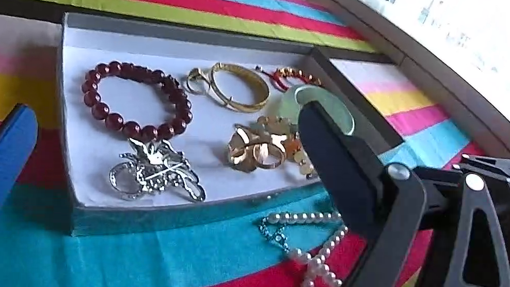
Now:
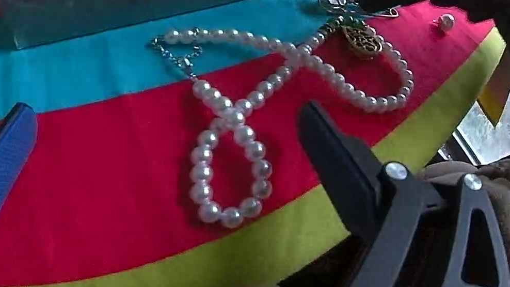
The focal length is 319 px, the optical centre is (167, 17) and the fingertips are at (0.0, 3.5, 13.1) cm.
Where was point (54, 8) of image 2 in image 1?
[122, 218]
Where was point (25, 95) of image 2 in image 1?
[81, 284]
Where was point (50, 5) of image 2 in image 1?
[119, 217]
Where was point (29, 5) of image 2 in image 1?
[100, 215]
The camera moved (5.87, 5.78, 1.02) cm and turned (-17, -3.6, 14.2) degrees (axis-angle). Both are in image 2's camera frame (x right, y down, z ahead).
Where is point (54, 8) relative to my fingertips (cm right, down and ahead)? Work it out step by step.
Same point in image 1: (122, 218)
Lens distortion: significant, but it mostly cancels in the depth
Corrected for the turn = (122, 218) rotated by (17, 3.6, -14.2) degrees = (180, 106)
Shift in x = 180 − 54 = 126 px
Pixels from centre = 180 − 167 = 13 px
Depth = (focal length × move right − pixels from centre × move ahead) / shift = (319 × 5.87 − 13 × 1.02) / 126 = (1872.53 − 13.26) / 126 = 1859.27 / 126 = 14.8 cm
Right of the camera ≈ -5.4 cm
Down from the camera ≈ -0.5 cm
Offset = (right, down, depth) − fingertips = (-5.4, -0.5, 14.8) − (0.0, 3.5, 13.1) = (-5.4, -4.0, 1.7) cm
Is that point where the fingertips would close? no
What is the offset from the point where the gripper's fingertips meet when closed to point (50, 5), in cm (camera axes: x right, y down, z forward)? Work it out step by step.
Same point in image 1: (119, 217)
Lens distortion: significant, but it mostly cancels in the depth
Corrected for the turn = (119, 217) rotated by (17, 3.6, -14.2) degrees = (177, 106)
Shift in x = 177 − 50 = 127 px
Pixels from centre = 177 − 167 = 10 px
Depth = (focal length × move right − pixels from centre × move ahead) / shift = (319 × 5.87 − 10 × 1.02) / 127 = (1872.53 − 10.2) / 127 = 1862.33 / 127 = 14.7 cm
Right of the camera ≈ -5.6 cm
Down from the camera ≈ -0.6 cm
Offset = (right, down, depth) − fingertips = (-5.6, -0.6, 14.7) − (0.0, 3.5, 13.1) = (-5.6, -4.1, 1.6) cm
Is that point where the fingertips would close? no
